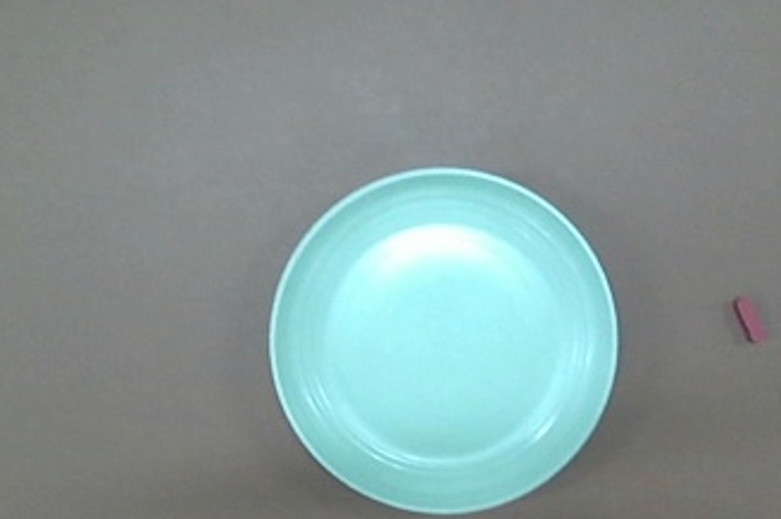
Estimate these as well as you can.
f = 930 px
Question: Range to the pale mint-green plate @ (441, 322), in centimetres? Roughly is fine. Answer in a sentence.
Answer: The pale mint-green plate @ (441, 322) sits 54 cm from the camera.

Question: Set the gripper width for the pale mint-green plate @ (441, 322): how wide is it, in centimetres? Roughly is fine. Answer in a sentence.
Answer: The real width of the pale mint-green plate @ (441, 322) is roughly 20 cm.

